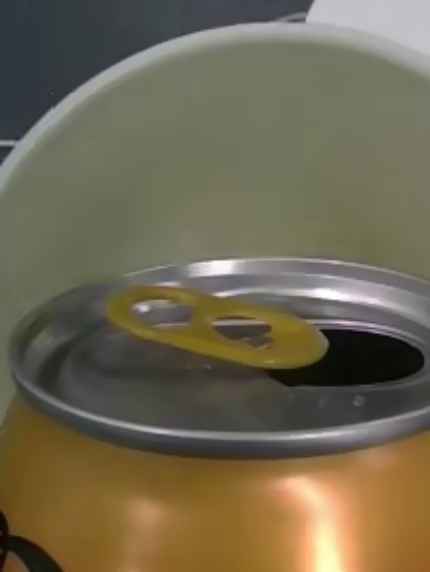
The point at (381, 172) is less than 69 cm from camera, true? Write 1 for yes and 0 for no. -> 1
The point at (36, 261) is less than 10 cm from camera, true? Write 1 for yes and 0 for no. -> 0
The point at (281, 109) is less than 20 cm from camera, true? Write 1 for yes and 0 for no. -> 0
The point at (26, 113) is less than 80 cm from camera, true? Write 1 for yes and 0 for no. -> 0
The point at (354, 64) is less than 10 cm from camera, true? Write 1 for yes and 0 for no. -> 0
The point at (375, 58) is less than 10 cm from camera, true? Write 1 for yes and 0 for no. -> 0
